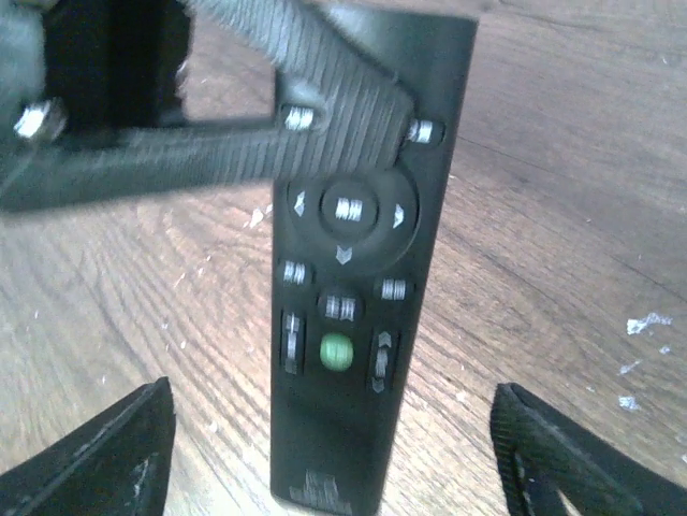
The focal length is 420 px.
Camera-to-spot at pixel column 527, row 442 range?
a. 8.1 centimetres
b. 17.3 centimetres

a. 8.1 centimetres

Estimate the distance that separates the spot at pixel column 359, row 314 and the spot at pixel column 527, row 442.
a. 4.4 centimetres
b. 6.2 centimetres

a. 4.4 centimetres

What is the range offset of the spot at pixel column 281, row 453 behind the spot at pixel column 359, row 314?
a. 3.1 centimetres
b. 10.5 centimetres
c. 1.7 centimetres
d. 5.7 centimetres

a. 3.1 centimetres

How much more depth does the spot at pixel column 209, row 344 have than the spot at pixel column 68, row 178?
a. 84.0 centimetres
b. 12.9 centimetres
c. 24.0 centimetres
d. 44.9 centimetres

c. 24.0 centimetres

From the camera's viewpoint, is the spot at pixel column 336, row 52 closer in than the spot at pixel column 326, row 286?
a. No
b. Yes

b. Yes

